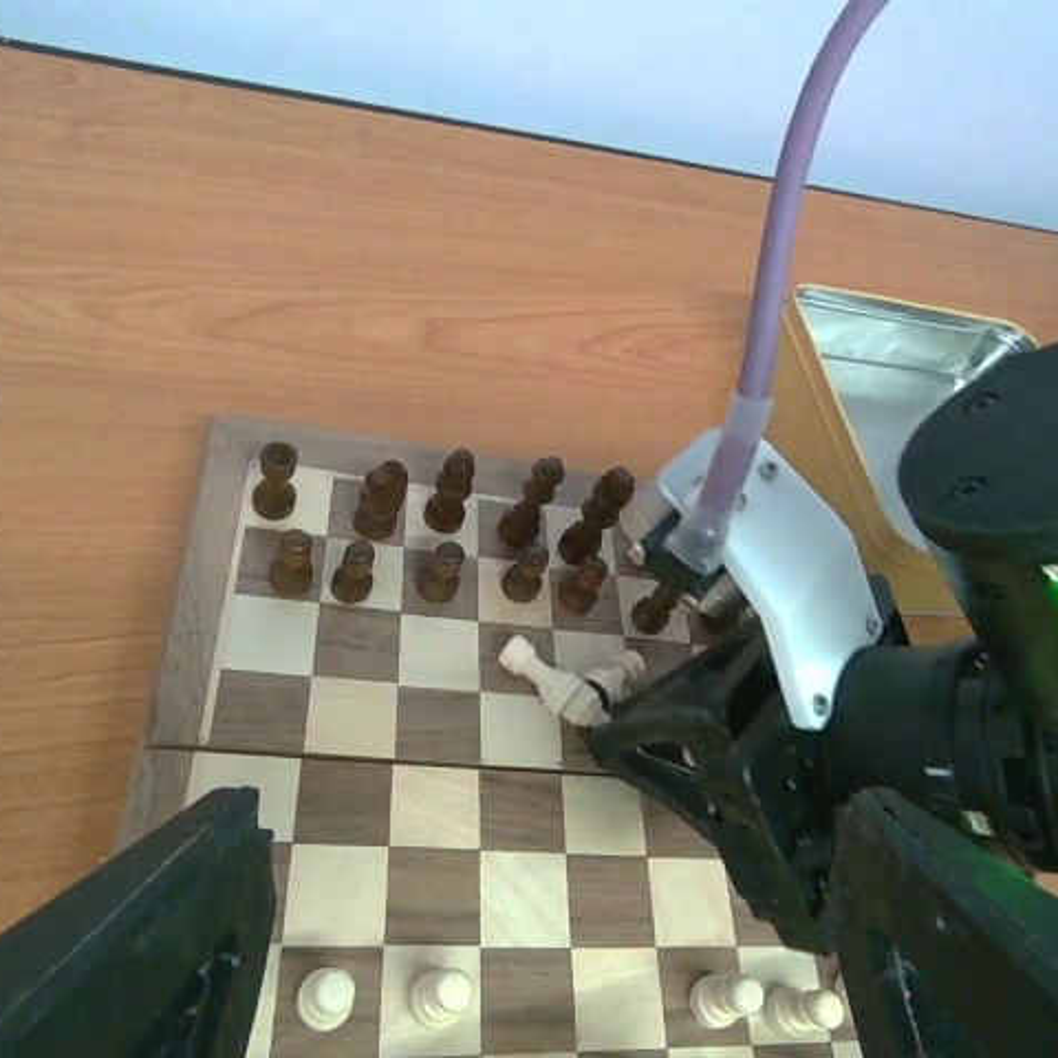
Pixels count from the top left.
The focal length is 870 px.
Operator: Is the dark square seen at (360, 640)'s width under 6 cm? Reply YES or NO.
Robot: YES.
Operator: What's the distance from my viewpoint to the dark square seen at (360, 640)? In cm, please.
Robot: 31.8 cm.
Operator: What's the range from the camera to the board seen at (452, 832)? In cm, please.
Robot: 28.9 cm.
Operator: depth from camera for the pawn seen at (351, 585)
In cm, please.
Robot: 31.8 cm.
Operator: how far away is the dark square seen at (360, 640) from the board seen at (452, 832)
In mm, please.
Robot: 77 mm.
